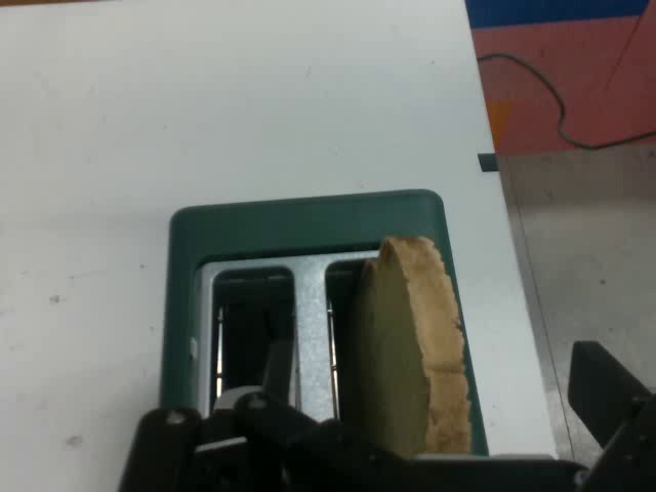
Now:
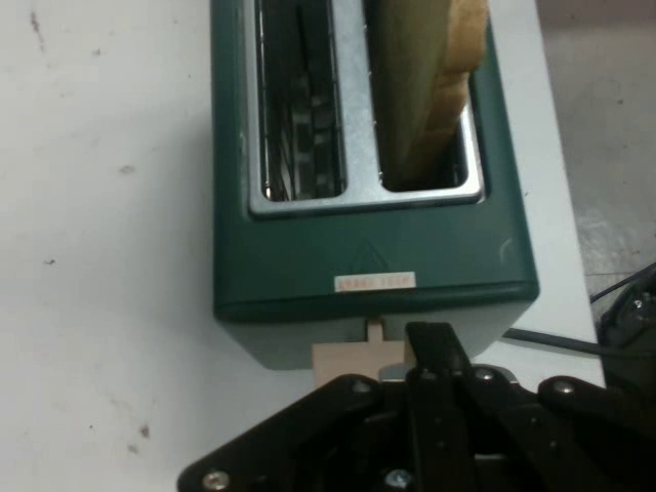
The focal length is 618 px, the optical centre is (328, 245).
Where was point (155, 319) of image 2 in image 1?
out of view
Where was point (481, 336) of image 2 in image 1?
out of view
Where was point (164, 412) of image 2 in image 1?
out of view
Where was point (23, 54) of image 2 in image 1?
out of view
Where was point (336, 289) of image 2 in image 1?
out of view
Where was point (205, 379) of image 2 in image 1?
out of view
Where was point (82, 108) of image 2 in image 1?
[33, 363]
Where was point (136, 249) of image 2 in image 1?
out of view
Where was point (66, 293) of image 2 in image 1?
out of view
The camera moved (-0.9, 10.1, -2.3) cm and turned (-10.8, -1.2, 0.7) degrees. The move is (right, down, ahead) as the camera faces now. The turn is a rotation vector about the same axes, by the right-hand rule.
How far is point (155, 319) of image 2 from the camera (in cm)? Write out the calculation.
Same point in image 1: out of view, so can't triangulate
Depth by eye ≈ 39.8 cm
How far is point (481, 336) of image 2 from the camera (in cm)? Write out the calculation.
Same point in image 1: out of view, so can't triangulate
Depth by eye ≈ 29.1 cm
